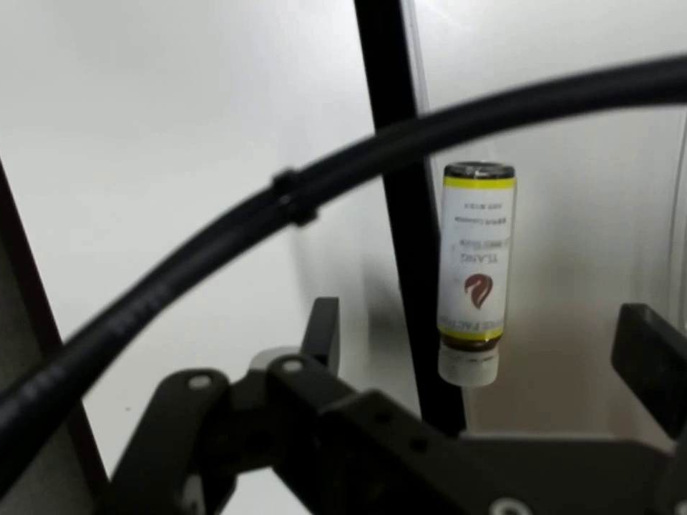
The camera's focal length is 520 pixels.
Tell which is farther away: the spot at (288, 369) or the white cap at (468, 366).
the white cap at (468, 366)
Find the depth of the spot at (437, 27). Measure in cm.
17.6 centimeters
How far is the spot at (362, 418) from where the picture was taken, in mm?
91 millimeters
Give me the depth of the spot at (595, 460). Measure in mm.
88 millimeters
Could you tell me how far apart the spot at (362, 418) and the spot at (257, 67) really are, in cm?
14.5 centimeters
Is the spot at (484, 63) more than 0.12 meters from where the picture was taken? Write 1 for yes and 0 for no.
1
